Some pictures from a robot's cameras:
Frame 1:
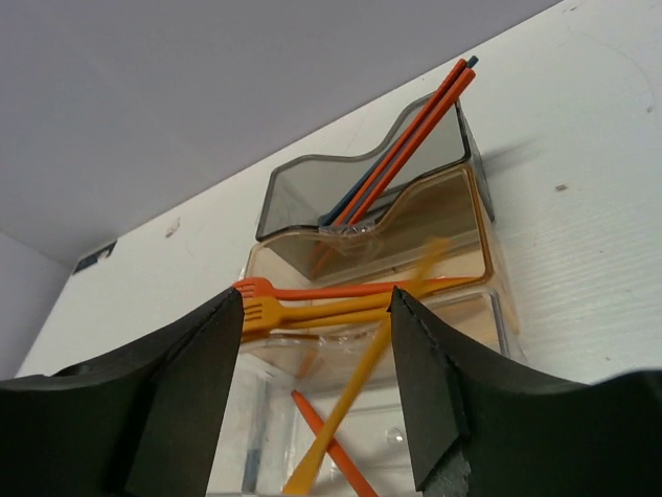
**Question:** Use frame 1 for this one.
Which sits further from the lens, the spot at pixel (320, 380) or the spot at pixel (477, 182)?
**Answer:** the spot at pixel (320, 380)

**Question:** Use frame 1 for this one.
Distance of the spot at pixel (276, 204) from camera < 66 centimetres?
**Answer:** yes

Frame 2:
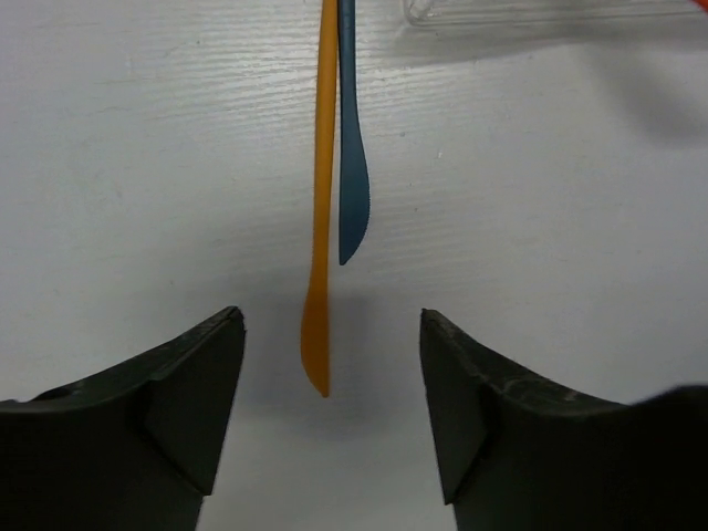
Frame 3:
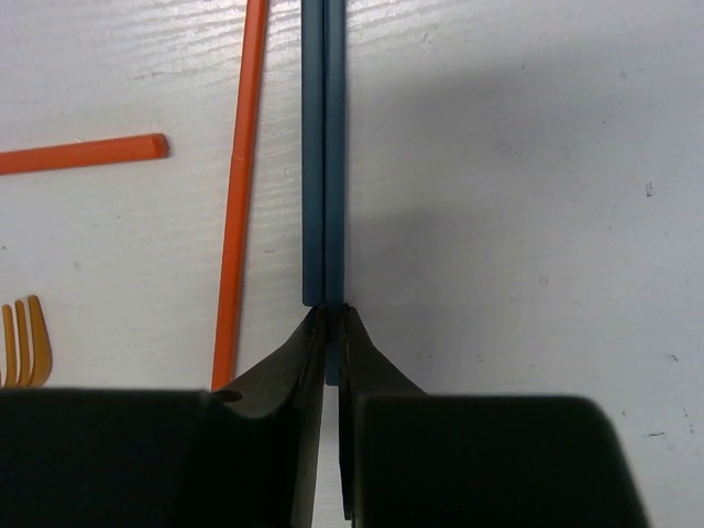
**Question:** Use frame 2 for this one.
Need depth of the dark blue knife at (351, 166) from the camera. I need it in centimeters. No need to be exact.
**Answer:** about 20 centimetres

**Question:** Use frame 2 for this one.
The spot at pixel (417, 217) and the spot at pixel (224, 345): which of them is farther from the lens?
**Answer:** the spot at pixel (417, 217)

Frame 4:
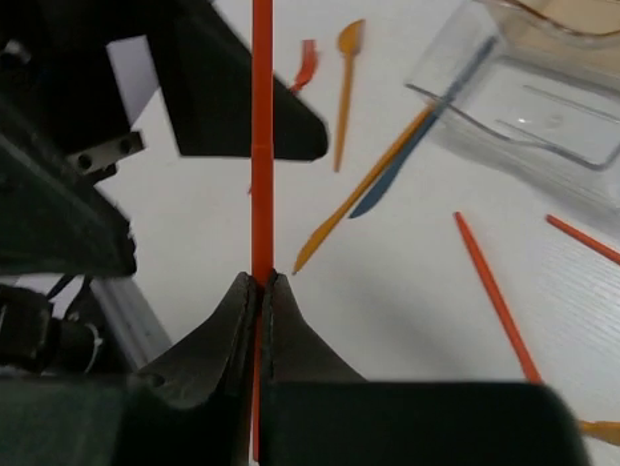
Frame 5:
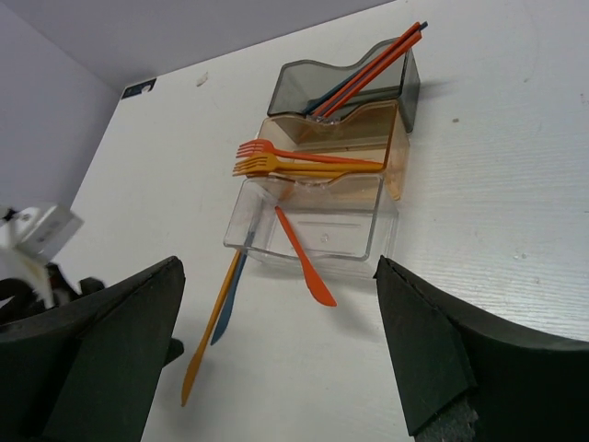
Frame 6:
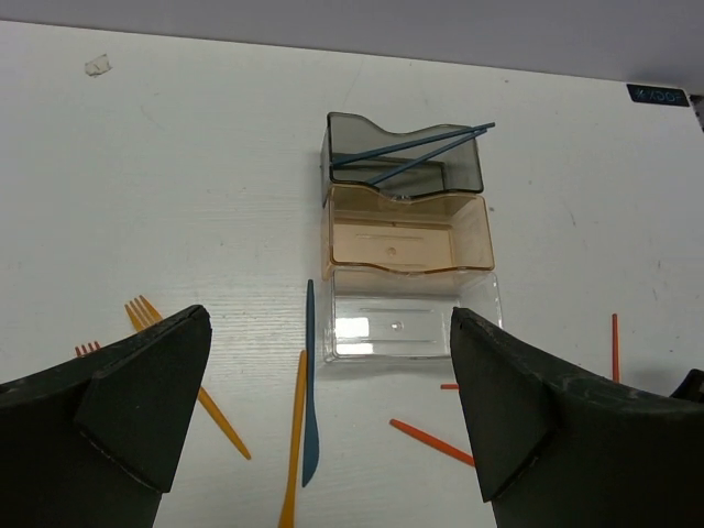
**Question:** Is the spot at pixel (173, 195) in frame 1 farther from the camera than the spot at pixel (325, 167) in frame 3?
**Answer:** yes

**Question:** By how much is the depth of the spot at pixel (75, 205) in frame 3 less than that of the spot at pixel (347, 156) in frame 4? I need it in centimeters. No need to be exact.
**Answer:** 35 centimetres

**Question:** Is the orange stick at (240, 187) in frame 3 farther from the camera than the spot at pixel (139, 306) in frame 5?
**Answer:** yes

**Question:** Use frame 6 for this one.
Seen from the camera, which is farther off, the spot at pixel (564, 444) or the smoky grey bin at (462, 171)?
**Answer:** the smoky grey bin at (462, 171)

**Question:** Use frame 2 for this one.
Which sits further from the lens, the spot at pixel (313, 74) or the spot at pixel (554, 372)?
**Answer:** the spot at pixel (554, 372)

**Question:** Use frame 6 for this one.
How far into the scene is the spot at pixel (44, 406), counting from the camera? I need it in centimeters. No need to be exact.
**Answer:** about 7 centimetres

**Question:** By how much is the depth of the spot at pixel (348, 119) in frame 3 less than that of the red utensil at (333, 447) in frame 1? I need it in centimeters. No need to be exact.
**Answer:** 9 centimetres

